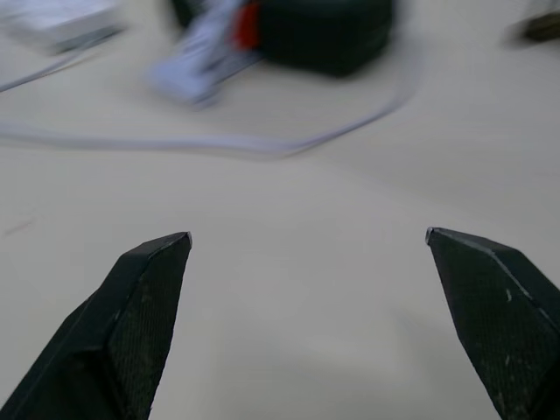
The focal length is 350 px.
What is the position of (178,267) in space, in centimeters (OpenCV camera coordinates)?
(-2.6, 1.5, 9.1)

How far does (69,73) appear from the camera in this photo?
1.223ft

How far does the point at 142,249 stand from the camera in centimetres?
8.0

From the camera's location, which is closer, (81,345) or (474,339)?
(81,345)

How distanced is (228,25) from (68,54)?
0.214 m

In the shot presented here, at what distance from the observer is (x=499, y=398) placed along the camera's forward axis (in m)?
0.069

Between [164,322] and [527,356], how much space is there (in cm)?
7.4

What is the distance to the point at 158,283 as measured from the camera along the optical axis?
0.077 meters

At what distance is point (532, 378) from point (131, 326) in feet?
0.240

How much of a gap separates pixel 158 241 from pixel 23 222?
188 mm

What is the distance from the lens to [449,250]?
0.090m

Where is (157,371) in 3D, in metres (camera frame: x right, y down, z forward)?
(-0.026, 0.035, 0.075)

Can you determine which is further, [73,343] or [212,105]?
[212,105]

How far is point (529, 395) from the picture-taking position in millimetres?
61

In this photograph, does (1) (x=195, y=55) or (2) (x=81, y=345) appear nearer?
(2) (x=81, y=345)

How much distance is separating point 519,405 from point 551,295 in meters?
0.022

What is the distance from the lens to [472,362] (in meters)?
0.079

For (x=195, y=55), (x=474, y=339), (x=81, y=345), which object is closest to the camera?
(x=81, y=345)

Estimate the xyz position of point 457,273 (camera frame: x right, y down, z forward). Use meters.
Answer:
(0.046, 0.016, 0.086)

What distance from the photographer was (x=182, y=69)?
30.9cm

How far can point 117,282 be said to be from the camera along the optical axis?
67 millimetres

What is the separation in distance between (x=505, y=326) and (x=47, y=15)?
52.4cm

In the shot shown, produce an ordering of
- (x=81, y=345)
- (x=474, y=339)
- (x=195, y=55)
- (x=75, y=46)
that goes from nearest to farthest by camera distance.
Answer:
(x=81, y=345) < (x=474, y=339) < (x=195, y=55) < (x=75, y=46)
